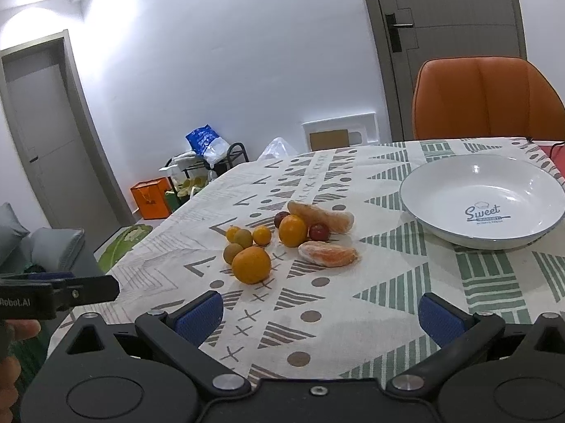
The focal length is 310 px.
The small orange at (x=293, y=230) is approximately 3.4 cm in width.
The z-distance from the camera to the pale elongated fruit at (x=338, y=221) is 35.2 cm.
